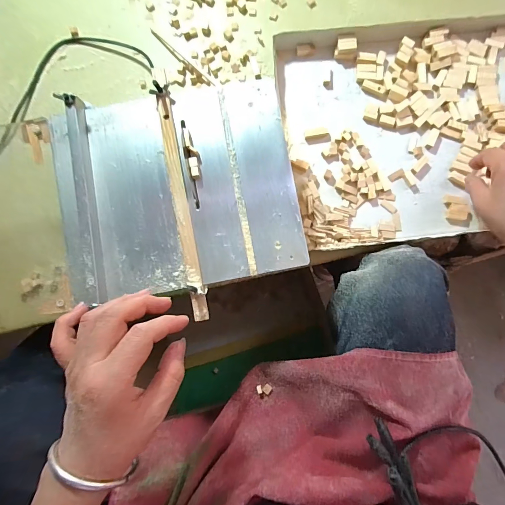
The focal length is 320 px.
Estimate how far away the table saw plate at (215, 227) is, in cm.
35.4
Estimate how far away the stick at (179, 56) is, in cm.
46.3
